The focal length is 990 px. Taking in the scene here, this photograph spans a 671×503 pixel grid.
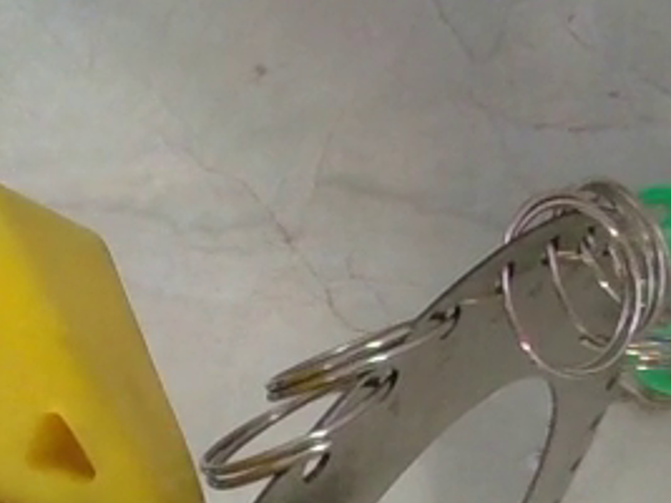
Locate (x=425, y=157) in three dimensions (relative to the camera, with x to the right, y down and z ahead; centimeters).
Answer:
(2.3, -2.4, 25.8)

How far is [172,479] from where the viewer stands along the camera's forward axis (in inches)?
3.34

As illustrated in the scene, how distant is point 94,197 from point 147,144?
2.3 centimetres

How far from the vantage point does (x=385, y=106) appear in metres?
0.268

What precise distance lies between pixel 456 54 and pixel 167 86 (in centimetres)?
8.9

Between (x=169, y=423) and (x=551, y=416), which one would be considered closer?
(x=169, y=423)

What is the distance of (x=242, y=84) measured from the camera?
28.9 centimetres

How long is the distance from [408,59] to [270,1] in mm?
51

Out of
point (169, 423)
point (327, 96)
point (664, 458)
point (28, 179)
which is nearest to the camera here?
point (169, 423)

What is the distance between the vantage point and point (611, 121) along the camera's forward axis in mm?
243

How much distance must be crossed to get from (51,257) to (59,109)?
24.4 centimetres

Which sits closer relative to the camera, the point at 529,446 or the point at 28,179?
the point at 529,446

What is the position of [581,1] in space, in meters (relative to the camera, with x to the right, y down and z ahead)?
(0.061, -0.063, 0.257)

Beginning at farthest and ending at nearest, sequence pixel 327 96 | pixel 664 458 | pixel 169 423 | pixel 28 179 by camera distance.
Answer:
pixel 28 179 > pixel 327 96 > pixel 664 458 > pixel 169 423

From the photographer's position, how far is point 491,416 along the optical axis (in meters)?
0.230

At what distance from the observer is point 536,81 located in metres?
0.254

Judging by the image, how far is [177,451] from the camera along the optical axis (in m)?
0.091

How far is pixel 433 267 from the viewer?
0.812ft

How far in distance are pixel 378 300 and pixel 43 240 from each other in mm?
170

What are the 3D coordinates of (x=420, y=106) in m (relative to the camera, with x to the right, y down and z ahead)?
(0.022, -0.038, 0.264)

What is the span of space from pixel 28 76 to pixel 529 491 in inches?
8.31

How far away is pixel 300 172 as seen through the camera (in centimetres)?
27.1

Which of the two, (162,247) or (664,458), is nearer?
(664,458)
